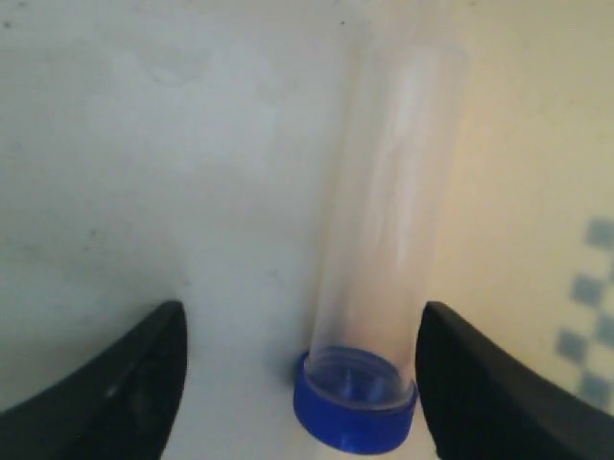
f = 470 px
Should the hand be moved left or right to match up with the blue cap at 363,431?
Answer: right
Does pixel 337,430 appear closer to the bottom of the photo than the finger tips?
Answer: yes
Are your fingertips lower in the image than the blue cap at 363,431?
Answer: no
